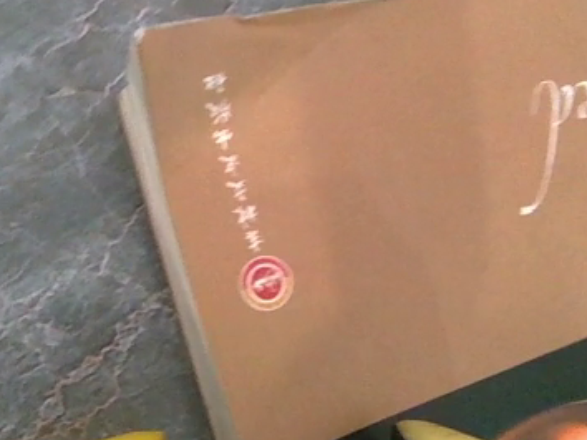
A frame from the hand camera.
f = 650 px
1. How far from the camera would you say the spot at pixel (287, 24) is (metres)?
Approximately 0.101 metres.
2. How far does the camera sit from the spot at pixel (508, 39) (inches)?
Approximately 4.5 inches.
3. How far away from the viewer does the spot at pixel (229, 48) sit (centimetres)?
Approximately 9.8 centimetres.
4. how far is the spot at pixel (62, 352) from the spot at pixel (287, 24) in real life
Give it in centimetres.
Approximately 6.2 centimetres.
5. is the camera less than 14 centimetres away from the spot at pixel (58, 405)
Yes.
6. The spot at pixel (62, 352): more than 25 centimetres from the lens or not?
No.
